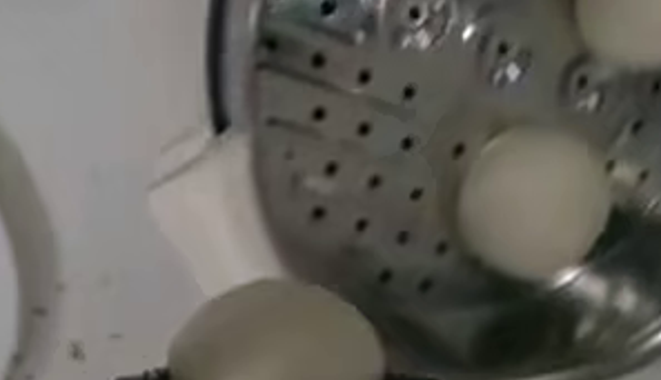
depth of the point at (170, 27)	44.9 centimetres
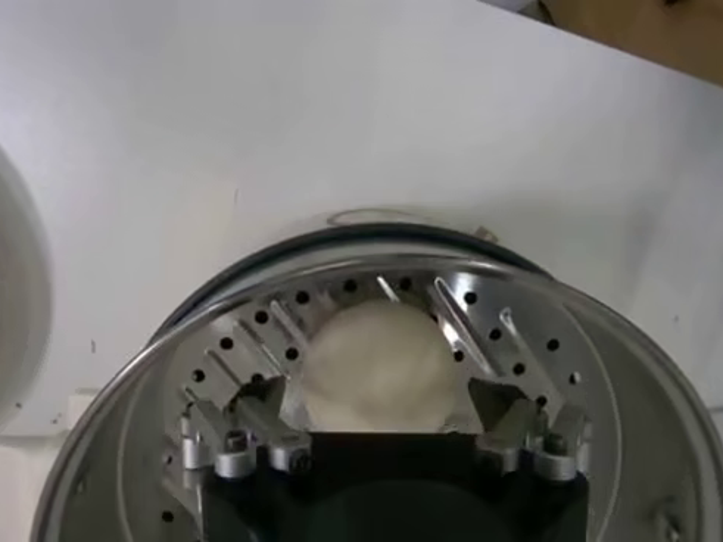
depth of the point at (486, 117)	37.5 centimetres
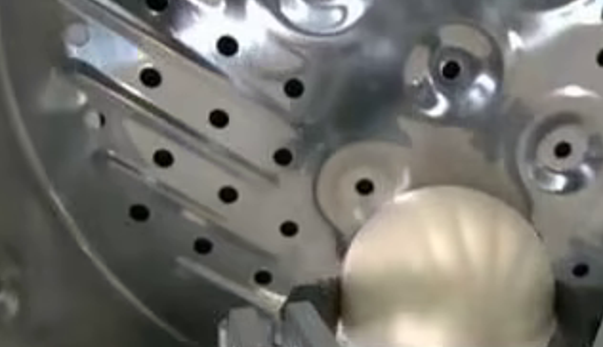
depth of the point at (378, 27)	19.9 centimetres
